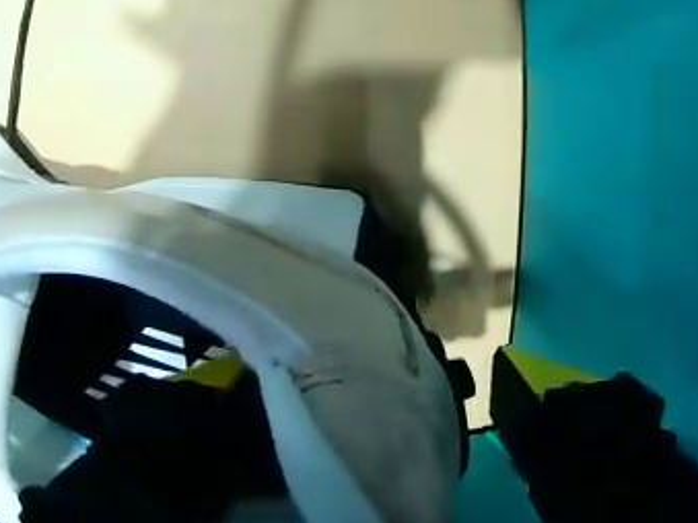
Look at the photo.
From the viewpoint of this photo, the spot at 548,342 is 5.6 in away.
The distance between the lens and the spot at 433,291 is 6.4 in.
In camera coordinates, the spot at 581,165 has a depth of 4.6 in.
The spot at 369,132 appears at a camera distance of 5.9 in.
